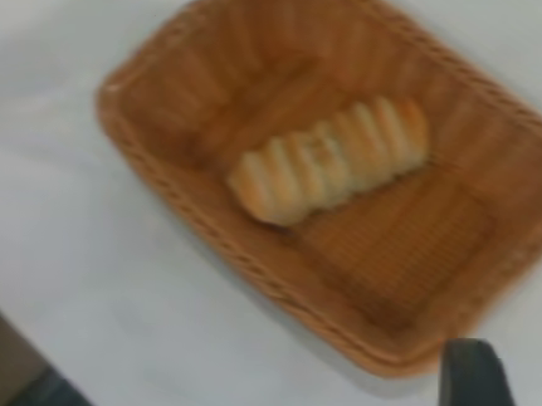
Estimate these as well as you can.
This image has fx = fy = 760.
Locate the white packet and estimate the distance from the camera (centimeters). I don't see a white packet.
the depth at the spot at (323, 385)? Approx. 53.0 centimeters
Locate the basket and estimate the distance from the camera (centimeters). (166, 174), 50.3 centimeters
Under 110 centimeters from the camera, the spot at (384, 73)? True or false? True
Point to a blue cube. This image doesn't seem to have a blue cube in it.
